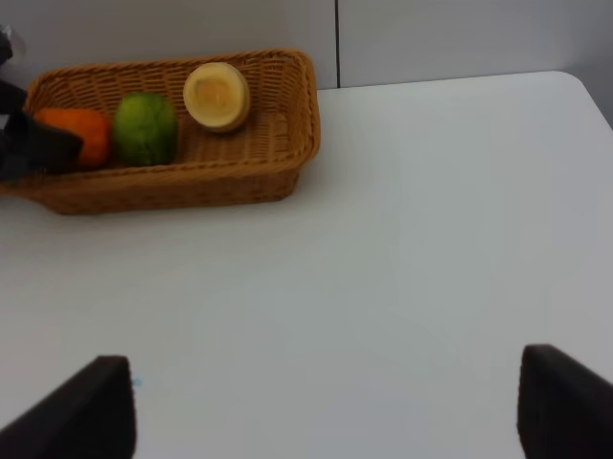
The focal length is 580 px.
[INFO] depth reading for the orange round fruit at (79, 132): 52.1 centimeters
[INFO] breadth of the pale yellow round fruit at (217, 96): 6.4 centimeters
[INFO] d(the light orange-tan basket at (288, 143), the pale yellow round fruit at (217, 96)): 8.4 centimeters
